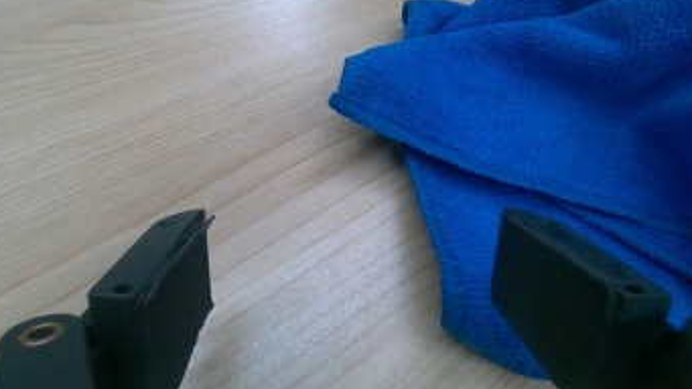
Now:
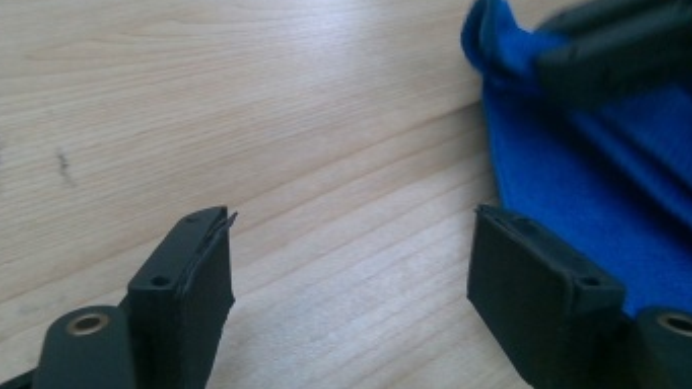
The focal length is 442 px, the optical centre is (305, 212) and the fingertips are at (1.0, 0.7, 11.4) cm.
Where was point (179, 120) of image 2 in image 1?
[87, 131]
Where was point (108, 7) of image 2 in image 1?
[7, 14]
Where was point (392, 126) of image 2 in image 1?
[317, 114]
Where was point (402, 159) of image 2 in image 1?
[327, 147]
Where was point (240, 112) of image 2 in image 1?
[154, 115]
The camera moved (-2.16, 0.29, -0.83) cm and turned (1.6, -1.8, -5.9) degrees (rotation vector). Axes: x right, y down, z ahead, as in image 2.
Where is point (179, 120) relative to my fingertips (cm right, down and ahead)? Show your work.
Match in image 1: (87, 131)
Lens distortion: small
With the camera's turn undone = (87, 131) rotated by (-1.6, 1.8, 5.9) degrees = (114, 124)
Shift in x = 114 − 179 = -65 px
Pixels from centre = 114 − 305 = -191 px
Depth = (focal length × move right − pixels from centre × move ahead) ÷ shift = (442 × (-2.16) − (-191) × (-0.83)) ÷ (-65) = (-954.72 − 158.53) ÷ (-65) = -1113.25 ÷ (-65) = 17.1 cm
Right of the camera = (x − centre x) × depth ÷ focal length = (179 − 305) × 17.1 ÷ 442 = -4.9 cm
Down from the camera = (y − centre y) × depth ÷ focal length = (120 − 212) × 17.1 ÷ 442 = -3.6 cm
Offset = (right, down, depth) − fingertips = (-4.9, -3.6, 17.1) − (1.0, 0.7, 11.4) = (-5.9, -4.3, 5.7) cm
Would the fingertips close on that exact spot? no
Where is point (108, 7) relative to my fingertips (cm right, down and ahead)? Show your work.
Match in image 1: (7, 14)
Lens distortion: small
With the camera's turn undone = (7, 14) rotated by (-1.6, 1.8, 5.9) degrees = (51, 5)
Shift in x = 51 − 108 = -57 px
Pixels from centre = 51 − 305 = -254 px
Depth = (focal length × move right − pixels from centre × move ahead) ÷ shift = (442 × (-2.16) − (-254) × (-0.83)) ÷ (-57) = (-954.72 − 210.82) ÷ (-57) = -1165.54 ÷ (-57) = 20.4 cm
Right of the camera ≈ -9.2 cm
Down from the camera ≈ -9.7 cm
Offset = (right, down, depth) − fingertips = (-9.2, -9.7, 20.4) − (1.0, 0.7, 11.4) = (-10.2, -10.4, 9.0) cm
Would the fingertips close on that exact spot? no
